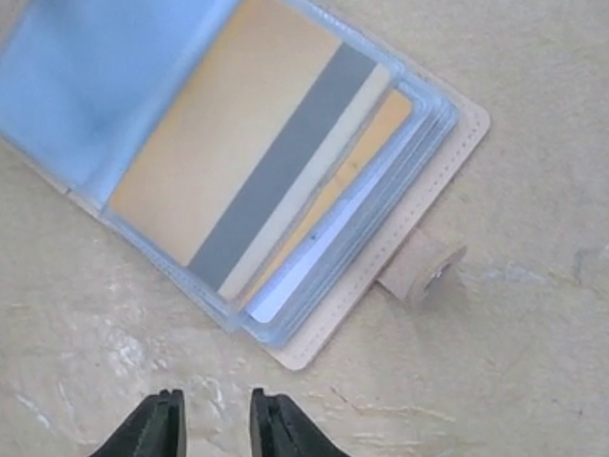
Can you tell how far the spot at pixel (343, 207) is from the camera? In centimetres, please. Approx. 22.6 cm.
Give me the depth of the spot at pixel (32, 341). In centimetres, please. Approx. 25.4 cm.
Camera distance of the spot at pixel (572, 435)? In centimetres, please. Approx. 24.0 cm.
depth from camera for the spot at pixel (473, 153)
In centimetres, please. Approx. 24.1 cm.
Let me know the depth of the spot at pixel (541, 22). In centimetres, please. Approx. 23.9 cm.
